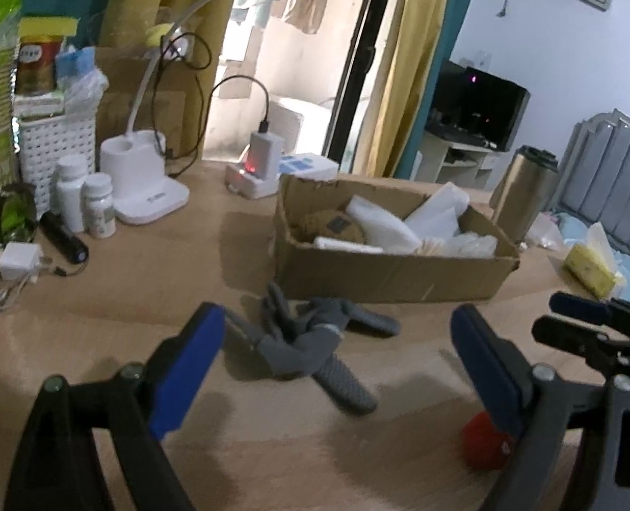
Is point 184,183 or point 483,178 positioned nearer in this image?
point 184,183

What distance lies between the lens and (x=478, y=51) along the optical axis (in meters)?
1.617

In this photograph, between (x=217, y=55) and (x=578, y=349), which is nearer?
(x=578, y=349)

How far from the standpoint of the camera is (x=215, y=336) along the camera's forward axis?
0.363ft

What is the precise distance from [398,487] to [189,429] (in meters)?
0.134

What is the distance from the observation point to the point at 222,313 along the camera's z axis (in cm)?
11.7

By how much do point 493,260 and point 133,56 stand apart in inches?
18.57

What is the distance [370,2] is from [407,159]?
2.289 feet

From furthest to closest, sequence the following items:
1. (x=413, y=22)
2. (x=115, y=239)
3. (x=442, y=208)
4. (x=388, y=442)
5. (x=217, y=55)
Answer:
1. (x=413, y=22)
2. (x=217, y=55)
3. (x=442, y=208)
4. (x=115, y=239)
5. (x=388, y=442)

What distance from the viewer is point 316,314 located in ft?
0.786

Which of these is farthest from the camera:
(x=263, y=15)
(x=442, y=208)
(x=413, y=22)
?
(x=263, y=15)

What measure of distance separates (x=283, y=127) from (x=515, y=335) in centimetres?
239.2

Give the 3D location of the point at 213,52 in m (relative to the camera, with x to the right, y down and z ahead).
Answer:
(-0.182, -0.344, 0.437)

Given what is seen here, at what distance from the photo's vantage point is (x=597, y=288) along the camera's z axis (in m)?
0.363

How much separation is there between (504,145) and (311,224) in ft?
5.967

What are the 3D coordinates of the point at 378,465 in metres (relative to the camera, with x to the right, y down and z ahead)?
(0.038, 0.138, 0.166)

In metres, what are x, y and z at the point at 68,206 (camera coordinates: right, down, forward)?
(-0.251, -0.041, 0.241)

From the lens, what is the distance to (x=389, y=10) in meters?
1.044

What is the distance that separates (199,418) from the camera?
0.556 ft

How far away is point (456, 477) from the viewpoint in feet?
0.522

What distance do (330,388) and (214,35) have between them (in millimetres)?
540

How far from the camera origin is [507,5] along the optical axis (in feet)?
4.390

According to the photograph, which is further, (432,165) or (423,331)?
(432,165)
